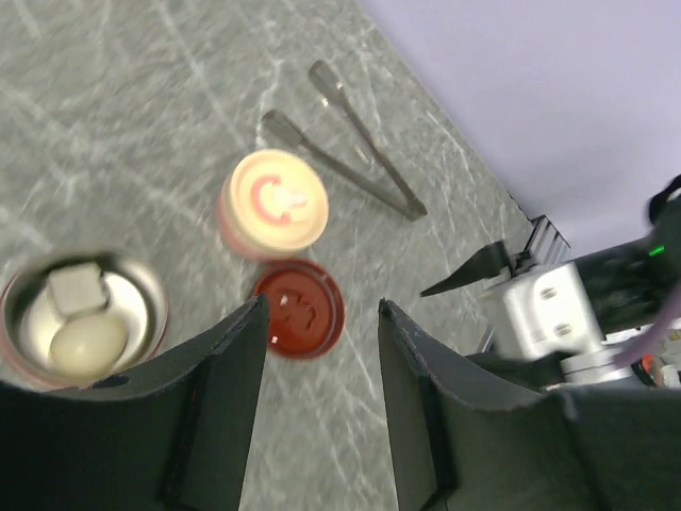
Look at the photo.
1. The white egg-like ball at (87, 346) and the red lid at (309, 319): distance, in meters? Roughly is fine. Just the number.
0.23
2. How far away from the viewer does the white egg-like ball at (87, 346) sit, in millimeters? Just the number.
323
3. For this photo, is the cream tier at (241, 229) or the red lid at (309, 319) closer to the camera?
cream tier
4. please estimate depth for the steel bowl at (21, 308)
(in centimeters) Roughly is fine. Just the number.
33
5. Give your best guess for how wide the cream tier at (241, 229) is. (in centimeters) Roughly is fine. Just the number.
12
